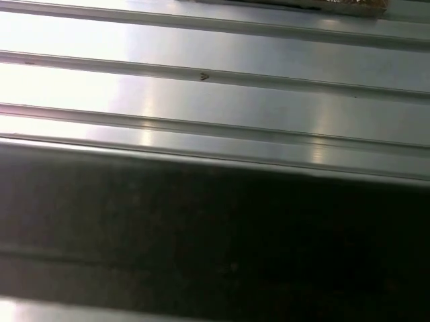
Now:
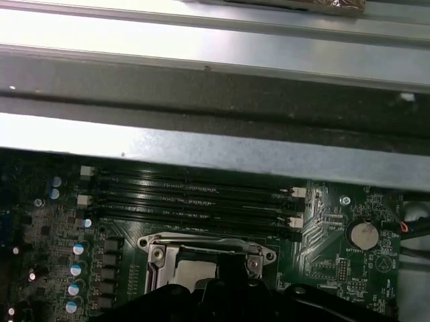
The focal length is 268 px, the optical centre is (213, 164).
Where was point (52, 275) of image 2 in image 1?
out of view
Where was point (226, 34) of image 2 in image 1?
[224, 37]
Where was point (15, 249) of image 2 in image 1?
out of view
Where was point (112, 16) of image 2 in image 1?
[95, 16]
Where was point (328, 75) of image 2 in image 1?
[341, 85]
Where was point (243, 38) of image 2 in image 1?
[241, 42]
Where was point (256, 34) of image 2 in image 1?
[258, 37]
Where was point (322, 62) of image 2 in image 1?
[334, 69]
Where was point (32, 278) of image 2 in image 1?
out of view
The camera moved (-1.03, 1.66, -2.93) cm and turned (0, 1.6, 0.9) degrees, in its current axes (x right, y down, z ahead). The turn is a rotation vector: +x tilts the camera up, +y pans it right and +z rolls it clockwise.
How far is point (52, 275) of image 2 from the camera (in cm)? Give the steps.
Same point in image 1: out of view, so can't triangulate
Estimated depth: about 19.6 cm
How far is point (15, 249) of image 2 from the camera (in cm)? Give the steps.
Same point in image 1: out of view, so can't triangulate
Estimated depth: about 18.5 cm
